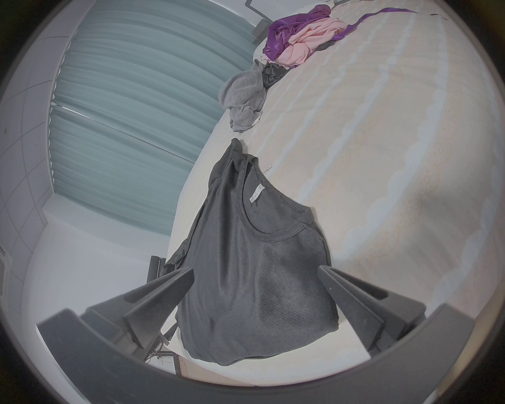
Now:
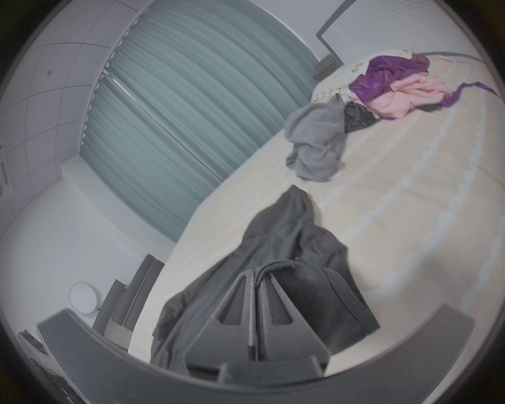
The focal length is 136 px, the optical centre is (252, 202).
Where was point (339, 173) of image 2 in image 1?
[257, 118]
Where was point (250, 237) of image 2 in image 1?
[212, 182]
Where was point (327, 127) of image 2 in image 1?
[245, 89]
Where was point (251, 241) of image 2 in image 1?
[213, 184]
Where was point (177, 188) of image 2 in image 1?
[157, 184]
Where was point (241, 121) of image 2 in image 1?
[195, 102]
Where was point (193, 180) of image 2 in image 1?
[169, 171]
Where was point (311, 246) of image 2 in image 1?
[241, 167]
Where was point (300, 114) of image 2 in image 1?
[226, 86]
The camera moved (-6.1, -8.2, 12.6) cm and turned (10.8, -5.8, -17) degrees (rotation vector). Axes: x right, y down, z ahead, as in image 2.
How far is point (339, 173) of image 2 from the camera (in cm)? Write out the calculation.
Same point in image 1: (257, 118)
Lens distortion: too large to triangulate
Depth by eye ≈ 22.5 cm
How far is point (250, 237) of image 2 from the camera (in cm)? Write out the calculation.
Same point in image 1: (212, 182)
Lens distortion: small
With the camera's turn undone = (212, 182) rotated by (-10.8, 5.8, 17) degrees = (230, 199)
Shift in y = 199 − 237 = -38 px
Pixels from centre = 199 − 202 = -3 px
Depth = (focal length × move down − pixels from centre × move ahead) / shift = (136 × (-8.2) − (-3) × 12.6) / (-38) = (-1115.2 − (-37.8)) / (-38) = -1077.4 / (-38) = 28.4 cm
